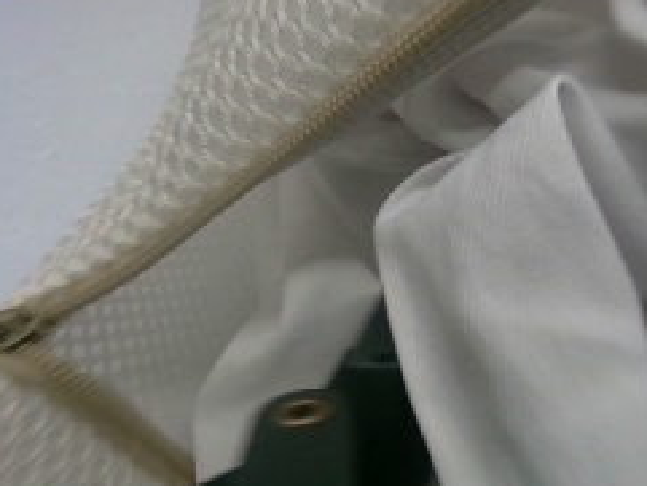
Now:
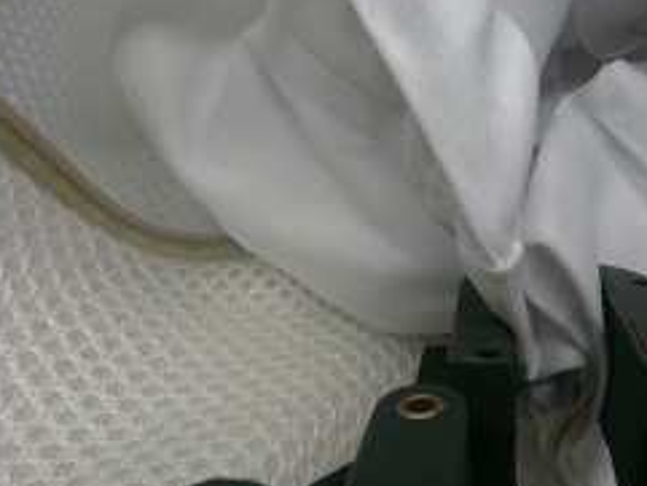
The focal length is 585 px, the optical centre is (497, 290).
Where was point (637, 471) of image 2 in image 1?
on the gripper
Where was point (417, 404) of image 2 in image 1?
on the gripper
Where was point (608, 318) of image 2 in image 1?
on the gripper
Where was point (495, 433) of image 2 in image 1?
on the gripper
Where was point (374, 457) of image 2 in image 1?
on the gripper
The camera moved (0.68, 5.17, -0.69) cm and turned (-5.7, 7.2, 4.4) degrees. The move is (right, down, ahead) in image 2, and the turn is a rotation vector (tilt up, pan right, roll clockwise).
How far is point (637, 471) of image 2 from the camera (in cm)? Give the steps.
Same point in image 1: it moves with the camera, so can't triangulate
Depth: about 7.6 cm
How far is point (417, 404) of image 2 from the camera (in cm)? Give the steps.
Same point in image 1: it moves with the camera, so can't triangulate
Depth: about 7.0 cm
